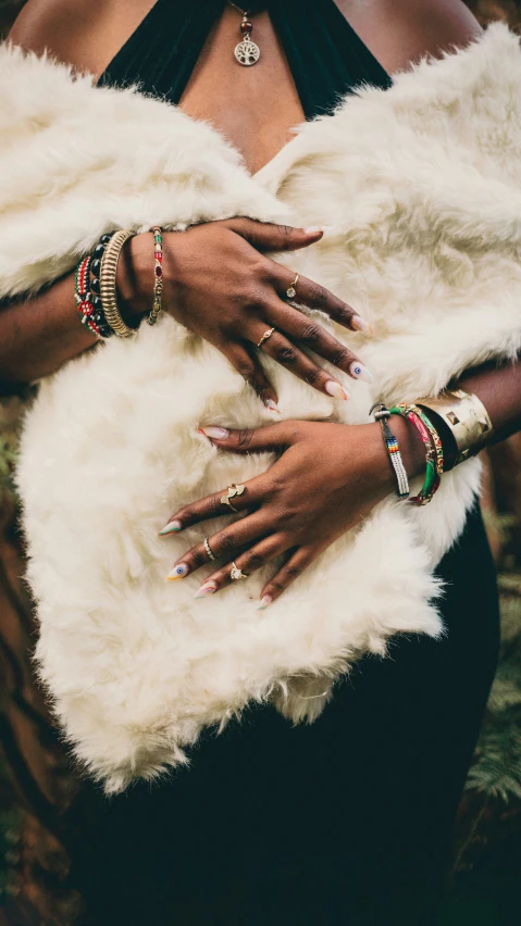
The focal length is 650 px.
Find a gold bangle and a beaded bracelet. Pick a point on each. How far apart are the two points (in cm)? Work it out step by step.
Gold bangle: pixel (111, 284), depth ≈ 40.8 cm
Beaded bracelet: pixel (429, 447), depth ≈ 42.5 cm
Gap across the image ≈ 22.6 cm
Depth gap = 42.5 - 40.8 = 1.7 cm
Straight-line distance = √(gap across the image² + depth gap²) = √(22.6² + 1.7²) = 22.7 cm
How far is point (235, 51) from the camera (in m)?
0.48
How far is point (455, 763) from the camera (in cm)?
50.0
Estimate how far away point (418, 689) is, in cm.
45.9
